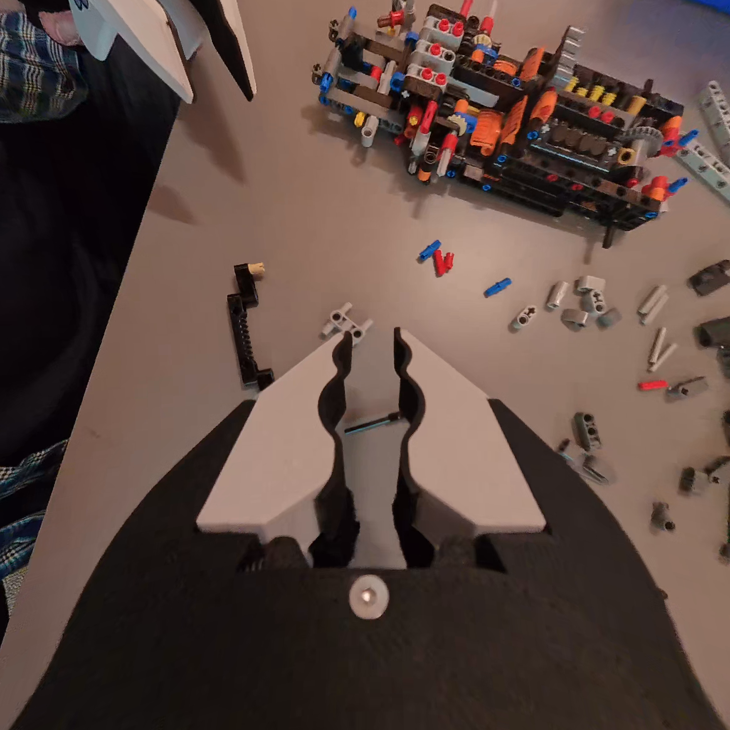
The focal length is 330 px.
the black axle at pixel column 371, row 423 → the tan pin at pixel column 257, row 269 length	112 millimetres
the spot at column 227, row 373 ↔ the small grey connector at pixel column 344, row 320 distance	76 millimetres
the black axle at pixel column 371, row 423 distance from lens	194 millimetres
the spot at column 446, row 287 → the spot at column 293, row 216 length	107 millimetres
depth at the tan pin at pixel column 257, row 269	199 millimetres
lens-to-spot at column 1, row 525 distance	183 millimetres
